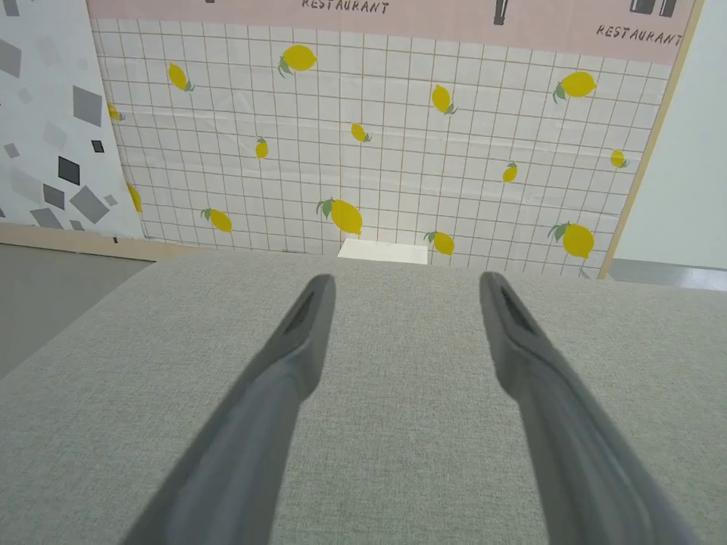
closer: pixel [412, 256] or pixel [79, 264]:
Pixel [412, 256]
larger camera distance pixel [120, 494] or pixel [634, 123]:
Pixel [634, 123]
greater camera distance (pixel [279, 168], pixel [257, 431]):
Pixel [279, 168]
